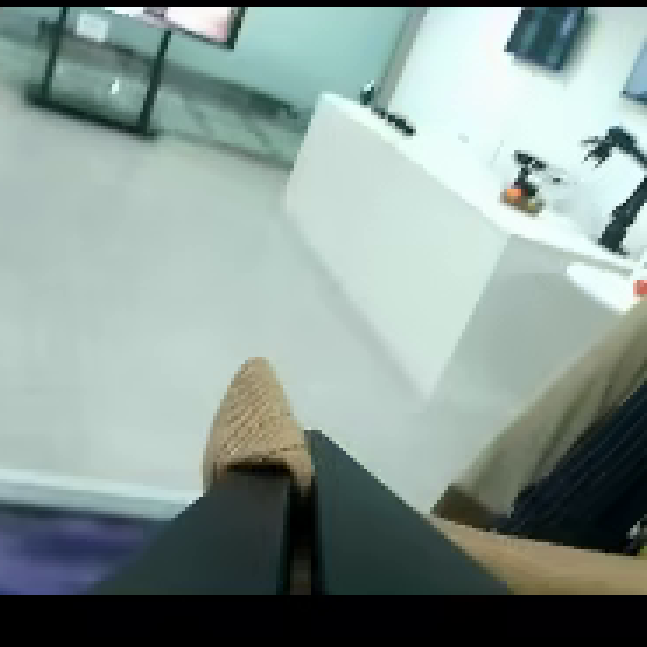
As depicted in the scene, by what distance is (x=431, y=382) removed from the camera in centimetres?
190.6

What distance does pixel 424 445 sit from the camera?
5.459ft

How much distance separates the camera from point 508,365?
76.78 inches

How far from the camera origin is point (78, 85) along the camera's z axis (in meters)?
3.029

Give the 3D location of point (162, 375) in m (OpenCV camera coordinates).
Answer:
(-0.292, 0.096, 1.520)

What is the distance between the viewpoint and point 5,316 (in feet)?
4.941

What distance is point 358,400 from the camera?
1.738 m

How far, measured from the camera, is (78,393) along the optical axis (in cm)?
136.4

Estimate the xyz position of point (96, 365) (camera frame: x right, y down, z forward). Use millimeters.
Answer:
(-400, 74, 1465)

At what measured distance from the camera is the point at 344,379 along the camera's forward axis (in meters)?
1.801

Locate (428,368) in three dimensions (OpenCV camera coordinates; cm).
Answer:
(23.8, 10.3, 192.4)

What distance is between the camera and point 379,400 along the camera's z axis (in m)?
1.776
